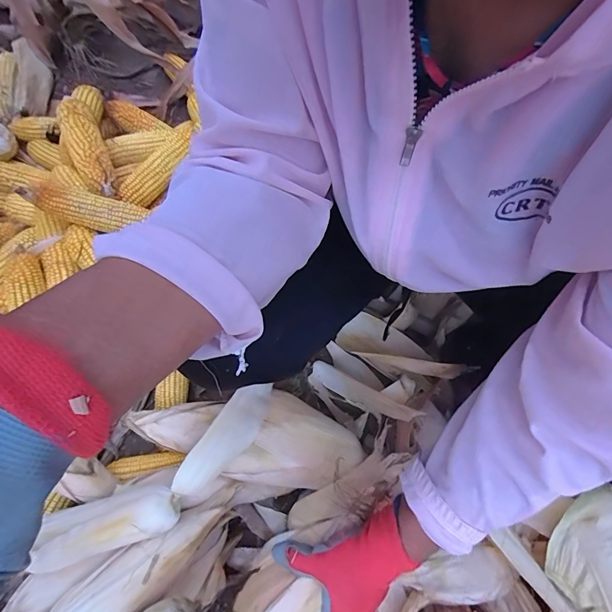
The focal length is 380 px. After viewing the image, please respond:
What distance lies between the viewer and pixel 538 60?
0.161 metres

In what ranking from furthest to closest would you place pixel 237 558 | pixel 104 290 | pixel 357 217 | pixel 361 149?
1. pixel 237 558
2. pixel 357 217
3. pixel 361 149
4. pixel 104 290

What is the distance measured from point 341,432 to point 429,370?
0.166 m

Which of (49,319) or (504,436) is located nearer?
(49,319)

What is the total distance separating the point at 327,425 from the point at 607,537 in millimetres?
351

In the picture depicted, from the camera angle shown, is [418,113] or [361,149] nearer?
[418,113]

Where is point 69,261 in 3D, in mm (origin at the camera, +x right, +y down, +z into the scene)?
(-385, -72, 618)

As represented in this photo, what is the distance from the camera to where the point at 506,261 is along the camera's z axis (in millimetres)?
293

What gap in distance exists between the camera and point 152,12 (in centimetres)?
81.5

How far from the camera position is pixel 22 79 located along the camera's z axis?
0.818 meters

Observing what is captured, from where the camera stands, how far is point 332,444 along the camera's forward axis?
558mm

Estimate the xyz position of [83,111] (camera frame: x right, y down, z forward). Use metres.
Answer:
(-0.403, -0.351, 0.691)

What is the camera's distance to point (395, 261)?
0.295m

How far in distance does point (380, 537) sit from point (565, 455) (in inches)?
7.20

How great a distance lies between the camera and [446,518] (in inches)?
12.77

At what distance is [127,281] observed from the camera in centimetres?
17.7

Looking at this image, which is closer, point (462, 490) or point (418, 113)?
point (418, 113)

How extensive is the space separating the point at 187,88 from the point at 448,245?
0.818 meters

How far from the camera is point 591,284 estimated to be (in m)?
0.252

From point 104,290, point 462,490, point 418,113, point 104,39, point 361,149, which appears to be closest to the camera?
point 104,290

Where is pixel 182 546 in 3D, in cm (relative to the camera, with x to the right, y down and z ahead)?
(-15.6, 30.5, 47.8)

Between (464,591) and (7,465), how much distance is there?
1.583 feet

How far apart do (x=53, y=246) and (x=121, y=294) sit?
1.833 ft
